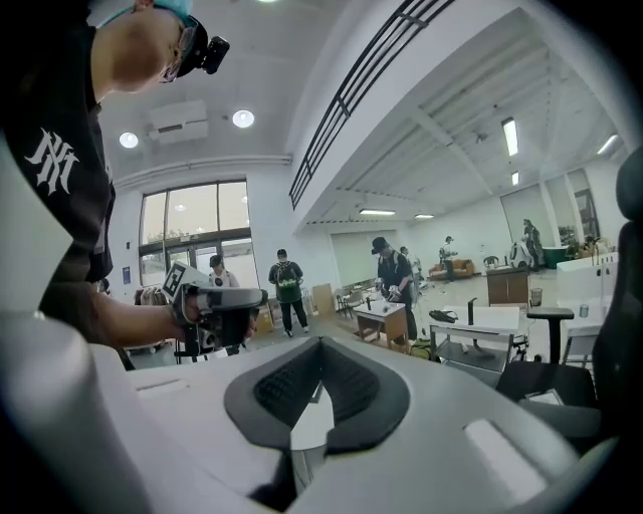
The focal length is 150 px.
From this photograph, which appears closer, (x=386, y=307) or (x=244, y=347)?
(x=386, y=307)

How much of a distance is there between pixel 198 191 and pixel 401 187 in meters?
5.686

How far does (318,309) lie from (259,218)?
320.4 cm

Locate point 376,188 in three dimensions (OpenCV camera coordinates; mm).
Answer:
(1221, -1592, 3007)

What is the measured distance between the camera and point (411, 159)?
2.059 m

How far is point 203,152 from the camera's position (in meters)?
3.356

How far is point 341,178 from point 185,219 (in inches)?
177.24

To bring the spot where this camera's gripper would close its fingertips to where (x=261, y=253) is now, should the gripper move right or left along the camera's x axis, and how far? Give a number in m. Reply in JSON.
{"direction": "left", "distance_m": 1.630}

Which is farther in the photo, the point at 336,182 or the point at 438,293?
the point at 438,293

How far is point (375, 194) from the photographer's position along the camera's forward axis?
328.6cm

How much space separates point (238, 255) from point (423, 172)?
16.286 ft

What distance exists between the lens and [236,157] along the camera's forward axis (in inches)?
144.06

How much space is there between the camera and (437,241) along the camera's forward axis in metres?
5.017

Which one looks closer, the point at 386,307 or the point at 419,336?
the point at 386,307

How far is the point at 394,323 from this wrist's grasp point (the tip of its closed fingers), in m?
1.954

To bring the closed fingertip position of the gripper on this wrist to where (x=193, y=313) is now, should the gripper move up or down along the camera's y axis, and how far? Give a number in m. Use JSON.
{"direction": "down", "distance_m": 0.026}

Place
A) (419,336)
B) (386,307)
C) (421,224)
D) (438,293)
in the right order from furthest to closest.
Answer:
(421,224), (438,293), (419,336), (386,307)

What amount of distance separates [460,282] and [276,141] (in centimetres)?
762.3

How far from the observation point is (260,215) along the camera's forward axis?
4.204 metres

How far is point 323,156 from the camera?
2464 millimetres

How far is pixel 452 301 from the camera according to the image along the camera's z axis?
2974 millimetres

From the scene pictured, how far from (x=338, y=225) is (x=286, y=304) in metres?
3.253

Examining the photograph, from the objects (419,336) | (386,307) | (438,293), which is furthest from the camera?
(438,293)

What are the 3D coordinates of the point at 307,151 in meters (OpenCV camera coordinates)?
(-0.263, -2.413, 2.891)

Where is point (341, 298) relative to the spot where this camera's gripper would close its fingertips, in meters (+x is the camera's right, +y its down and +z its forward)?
(0.630, 1.049, 4.290)

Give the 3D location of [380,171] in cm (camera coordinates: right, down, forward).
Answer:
(108.2, -162.3, 239.4)

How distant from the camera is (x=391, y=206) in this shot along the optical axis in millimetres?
4094
